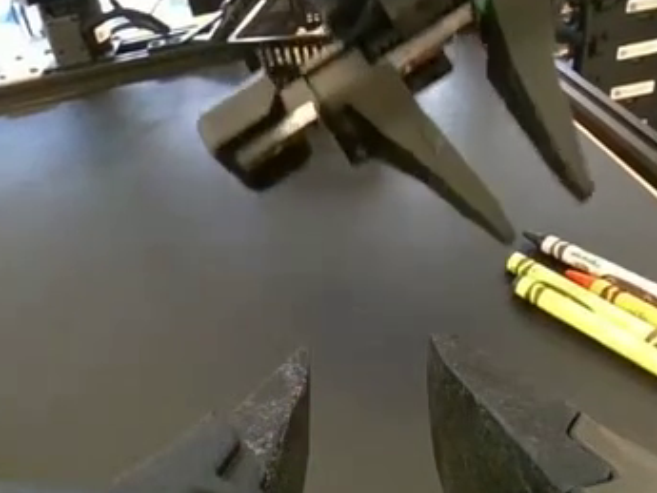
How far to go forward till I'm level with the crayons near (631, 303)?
The crayons near (631, 303): 0.121 metres.

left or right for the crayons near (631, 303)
The answer is right.

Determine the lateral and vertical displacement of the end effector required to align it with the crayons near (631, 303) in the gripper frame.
Move the gripper 0.119 metres right and 0.043 metres down.

